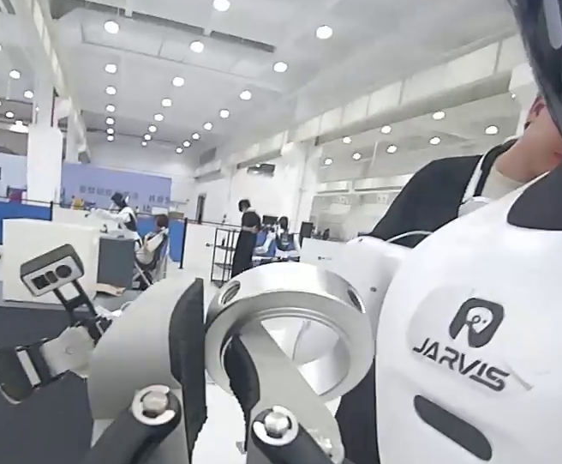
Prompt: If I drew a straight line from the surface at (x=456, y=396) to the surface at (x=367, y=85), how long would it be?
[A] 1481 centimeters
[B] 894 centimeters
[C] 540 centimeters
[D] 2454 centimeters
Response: [B] 894 centimeters

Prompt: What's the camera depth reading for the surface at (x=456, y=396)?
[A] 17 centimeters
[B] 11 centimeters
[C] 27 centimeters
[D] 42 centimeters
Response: [C] 27 centimeters

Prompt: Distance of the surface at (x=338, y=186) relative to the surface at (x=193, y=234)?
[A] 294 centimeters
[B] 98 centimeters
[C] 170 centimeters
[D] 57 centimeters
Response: [A] 294 centimeters

